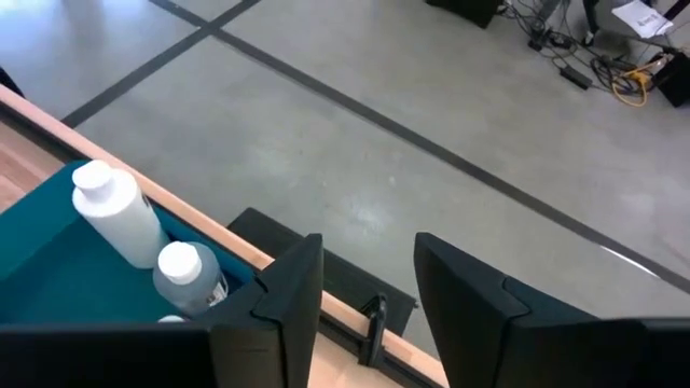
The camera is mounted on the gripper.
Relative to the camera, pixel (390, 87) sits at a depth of 1841 mm.
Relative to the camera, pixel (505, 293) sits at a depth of 66 mm.
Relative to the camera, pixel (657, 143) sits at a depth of 1938 mm.
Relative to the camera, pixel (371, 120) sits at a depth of 1703 mm.
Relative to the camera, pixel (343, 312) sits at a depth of 410 mm.
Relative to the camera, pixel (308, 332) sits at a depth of 84 mm.
